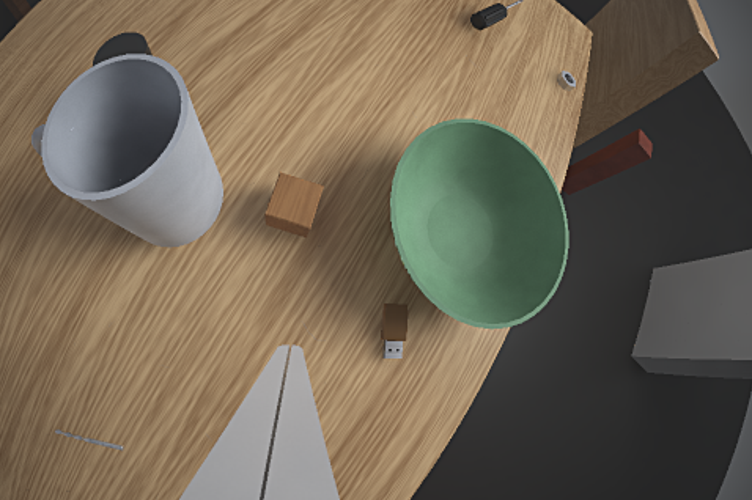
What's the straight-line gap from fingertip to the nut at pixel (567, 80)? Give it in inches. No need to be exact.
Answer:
15 inches
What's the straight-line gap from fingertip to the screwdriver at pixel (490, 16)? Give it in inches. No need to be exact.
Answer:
14 inches
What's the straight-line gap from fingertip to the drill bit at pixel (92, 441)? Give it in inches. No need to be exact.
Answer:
8 inches
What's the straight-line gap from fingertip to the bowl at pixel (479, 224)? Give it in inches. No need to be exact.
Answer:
8 inches
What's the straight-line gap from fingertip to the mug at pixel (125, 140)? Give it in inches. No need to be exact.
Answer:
7 inches
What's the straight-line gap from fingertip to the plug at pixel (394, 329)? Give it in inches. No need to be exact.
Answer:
5 inches
